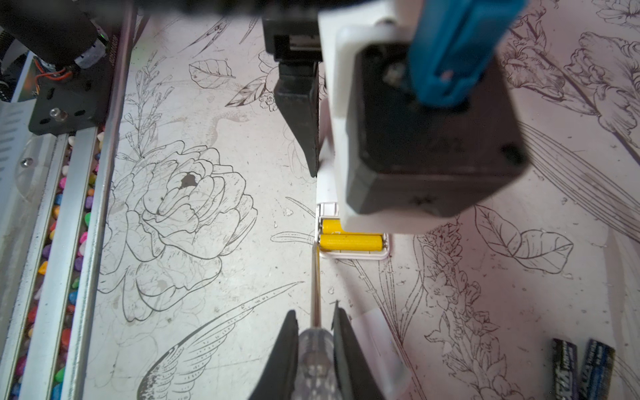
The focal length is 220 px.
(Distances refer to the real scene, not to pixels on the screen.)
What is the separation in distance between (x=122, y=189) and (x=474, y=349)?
0.969 feet

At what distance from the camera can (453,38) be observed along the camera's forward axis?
3.4 cm

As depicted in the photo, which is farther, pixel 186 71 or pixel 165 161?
pixel 186 71

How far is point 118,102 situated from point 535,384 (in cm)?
40.6

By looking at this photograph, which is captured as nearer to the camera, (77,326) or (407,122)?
(407,122)

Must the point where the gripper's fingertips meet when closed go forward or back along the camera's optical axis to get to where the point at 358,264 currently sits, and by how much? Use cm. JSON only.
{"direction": "forward", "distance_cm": 7.0}

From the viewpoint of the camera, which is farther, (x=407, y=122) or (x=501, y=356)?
(x=501, y=356)

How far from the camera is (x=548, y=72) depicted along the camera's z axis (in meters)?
0.211

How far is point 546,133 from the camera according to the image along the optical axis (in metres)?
0.190

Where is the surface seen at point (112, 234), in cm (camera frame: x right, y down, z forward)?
(-16.8, 3.1, 18.7)

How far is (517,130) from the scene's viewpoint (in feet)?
0.137

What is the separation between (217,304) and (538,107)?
1.009 feet

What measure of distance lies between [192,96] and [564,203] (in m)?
0.337

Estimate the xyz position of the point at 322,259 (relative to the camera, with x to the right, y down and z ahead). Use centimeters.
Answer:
(0.6, 4.5, 16.7)

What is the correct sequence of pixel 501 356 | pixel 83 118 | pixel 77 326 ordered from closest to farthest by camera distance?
pixel 501 356 < pixel 77 326 < pixel 83 118

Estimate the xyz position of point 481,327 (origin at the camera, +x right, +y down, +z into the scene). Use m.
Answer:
(0.107, 0.080, 0.145)

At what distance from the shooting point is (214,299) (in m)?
0.163

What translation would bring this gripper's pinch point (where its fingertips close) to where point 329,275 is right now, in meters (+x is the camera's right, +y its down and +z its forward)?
(0.012, 0.004, 0.068)

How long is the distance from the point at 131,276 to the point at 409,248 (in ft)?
0.695

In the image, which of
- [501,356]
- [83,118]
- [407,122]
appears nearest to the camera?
[407,122]

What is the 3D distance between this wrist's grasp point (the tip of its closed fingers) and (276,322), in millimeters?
73

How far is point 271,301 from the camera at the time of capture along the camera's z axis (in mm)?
160

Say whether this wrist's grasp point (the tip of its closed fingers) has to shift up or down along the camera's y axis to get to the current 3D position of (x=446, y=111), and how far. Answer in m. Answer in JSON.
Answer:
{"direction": "up", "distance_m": 0.066}

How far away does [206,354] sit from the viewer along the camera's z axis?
15.1cm

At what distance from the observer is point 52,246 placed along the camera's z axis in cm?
18.7

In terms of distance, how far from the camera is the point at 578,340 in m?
0.139

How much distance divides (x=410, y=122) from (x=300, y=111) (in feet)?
0.293
